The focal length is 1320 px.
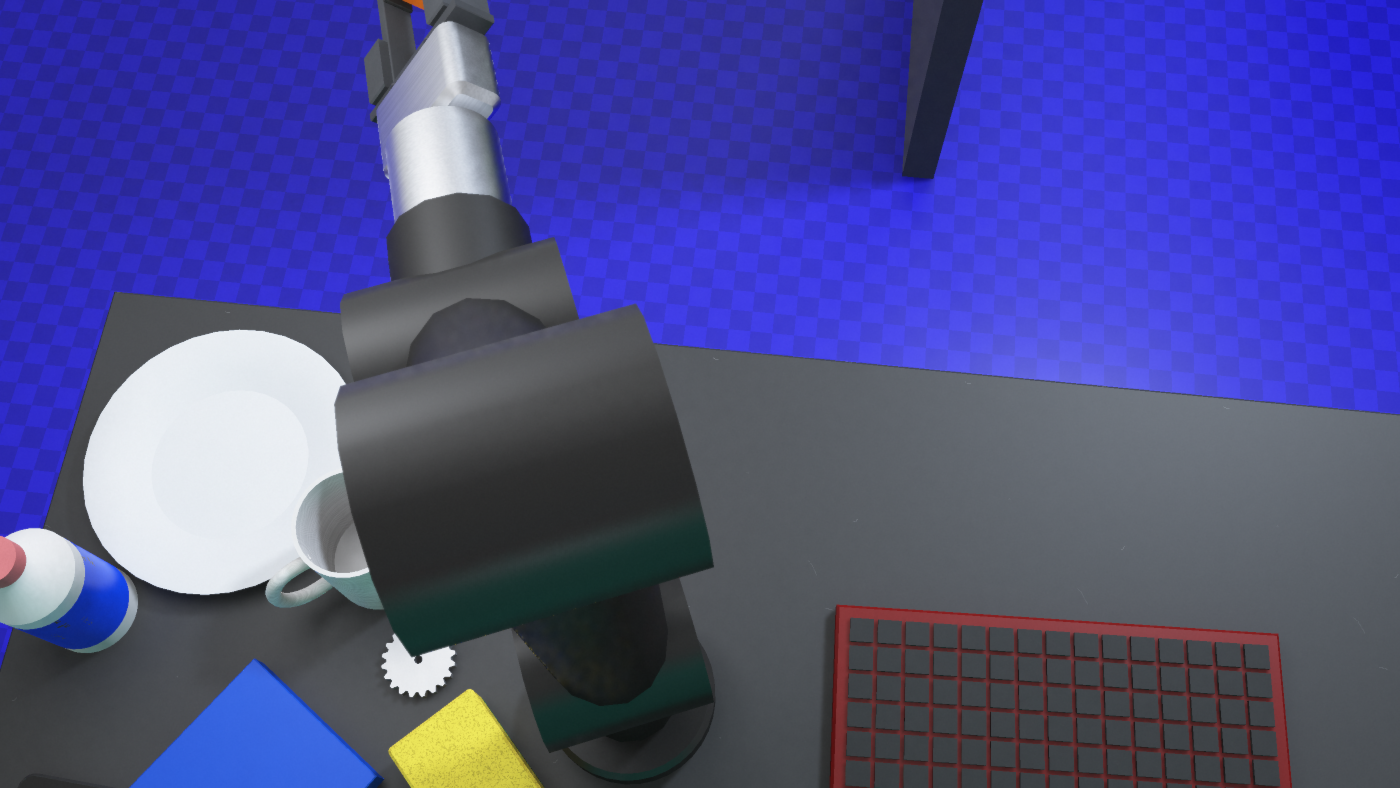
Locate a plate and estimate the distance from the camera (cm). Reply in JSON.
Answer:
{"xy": [211, 459], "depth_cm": 97.1}

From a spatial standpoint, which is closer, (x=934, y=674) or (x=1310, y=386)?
(x=934, y=674)

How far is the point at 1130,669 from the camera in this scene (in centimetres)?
89.2

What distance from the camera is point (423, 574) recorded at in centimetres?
37.0

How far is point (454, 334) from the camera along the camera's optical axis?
1.606 feet

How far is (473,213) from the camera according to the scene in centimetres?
58.8

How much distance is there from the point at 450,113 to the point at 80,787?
556mm

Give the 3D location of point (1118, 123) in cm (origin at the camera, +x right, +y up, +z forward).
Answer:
(60.8, 39.3, 191.7)

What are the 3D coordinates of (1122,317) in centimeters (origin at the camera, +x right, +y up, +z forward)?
(57.7, 10.5, 180.5)

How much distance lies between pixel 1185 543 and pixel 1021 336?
2.900 feet

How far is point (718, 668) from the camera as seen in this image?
0.912m

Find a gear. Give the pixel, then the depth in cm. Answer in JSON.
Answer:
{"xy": [416, 673], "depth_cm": 90.7}

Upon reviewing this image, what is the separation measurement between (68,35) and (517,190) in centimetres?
75.2

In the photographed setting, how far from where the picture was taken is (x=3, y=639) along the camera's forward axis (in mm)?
1672

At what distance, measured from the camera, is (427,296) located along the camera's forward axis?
1.804 ft

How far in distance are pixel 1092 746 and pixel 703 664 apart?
32.1cm

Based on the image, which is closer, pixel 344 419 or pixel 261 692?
pixel 344 419

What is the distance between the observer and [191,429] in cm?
98.0

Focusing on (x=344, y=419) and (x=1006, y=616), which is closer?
(x=344, y=419)
